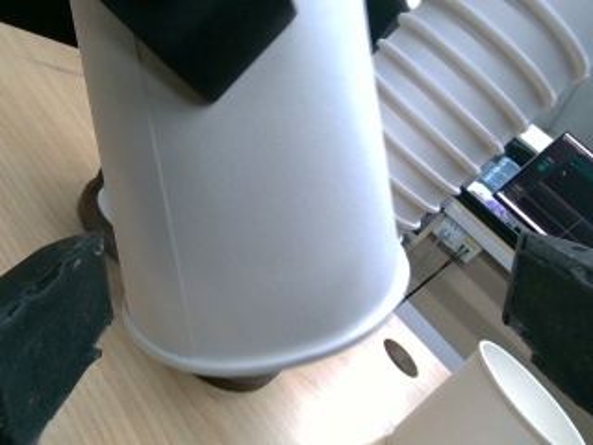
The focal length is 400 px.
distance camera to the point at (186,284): 8.1 centimetres
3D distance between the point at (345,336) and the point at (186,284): 3.6 centimetres
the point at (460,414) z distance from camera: 27.4 centimetres
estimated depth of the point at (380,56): 20.4 centimetres
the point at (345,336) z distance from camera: 8.9 centimetres
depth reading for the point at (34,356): 6.2 centimetres
